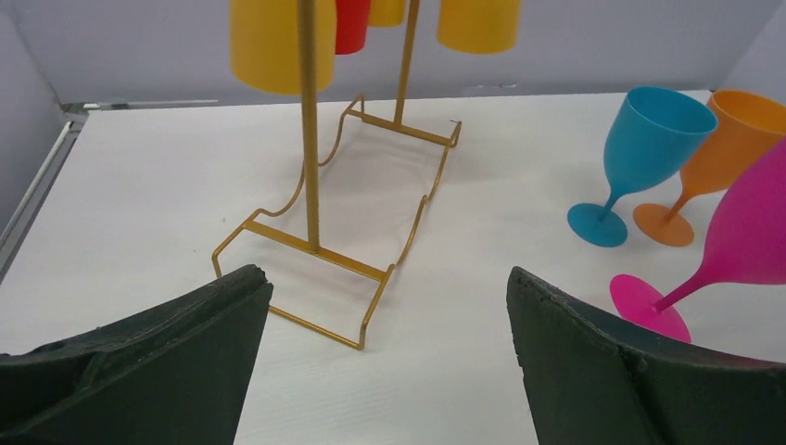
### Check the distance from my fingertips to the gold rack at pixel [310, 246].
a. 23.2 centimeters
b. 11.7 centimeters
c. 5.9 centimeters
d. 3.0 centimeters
a. 23.2 centimeters

